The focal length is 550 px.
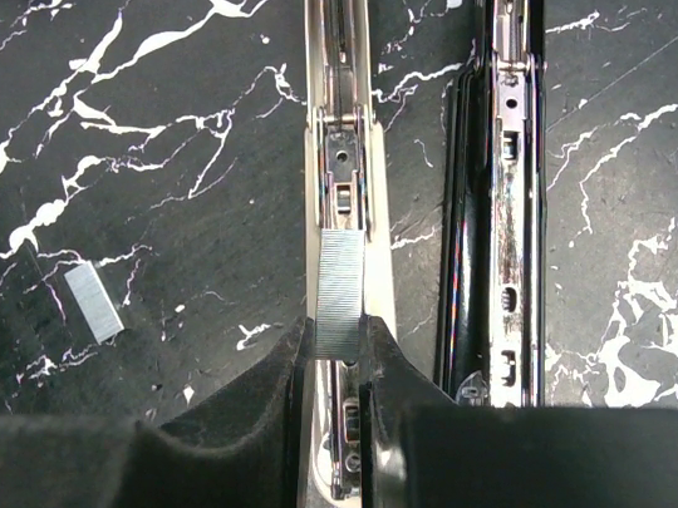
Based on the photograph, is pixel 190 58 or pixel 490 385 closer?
pixel 490 385

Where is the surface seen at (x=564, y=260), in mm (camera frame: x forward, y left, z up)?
(213, -90, -3)

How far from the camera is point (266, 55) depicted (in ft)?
0.770

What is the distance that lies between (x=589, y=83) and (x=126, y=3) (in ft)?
0.662

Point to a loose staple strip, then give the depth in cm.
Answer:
(93, 300), 22.2 cm

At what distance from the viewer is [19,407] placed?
228 mm

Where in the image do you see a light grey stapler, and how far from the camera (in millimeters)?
[338, 109], 205 millimeters

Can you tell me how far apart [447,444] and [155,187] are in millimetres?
221

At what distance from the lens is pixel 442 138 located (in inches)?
8.80

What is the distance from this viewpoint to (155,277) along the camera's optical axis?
0.228m

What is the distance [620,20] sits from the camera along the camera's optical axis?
22.2 centimetres

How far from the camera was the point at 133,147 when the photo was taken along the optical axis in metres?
0.236

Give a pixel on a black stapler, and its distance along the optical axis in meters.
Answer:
(500,208), 0.189 meters

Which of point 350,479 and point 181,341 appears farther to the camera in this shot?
point 181,341

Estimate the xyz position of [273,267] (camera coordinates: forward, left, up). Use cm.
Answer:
(22.4, 2.6, -0.6)

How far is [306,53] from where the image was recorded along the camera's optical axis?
0.698 feet

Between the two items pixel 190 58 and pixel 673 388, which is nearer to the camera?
pixel 673 388

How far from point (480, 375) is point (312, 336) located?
0.306 feet

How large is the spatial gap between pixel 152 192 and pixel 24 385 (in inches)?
3.76

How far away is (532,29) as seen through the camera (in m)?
0.199
